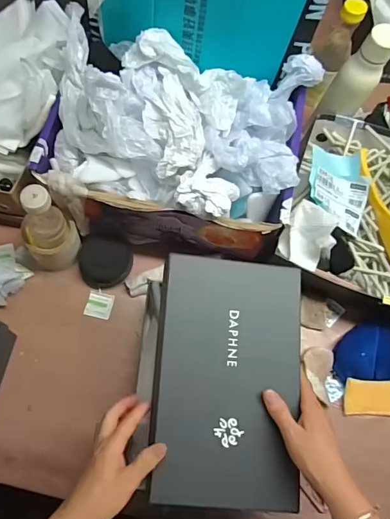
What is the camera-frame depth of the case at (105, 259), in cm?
70.3
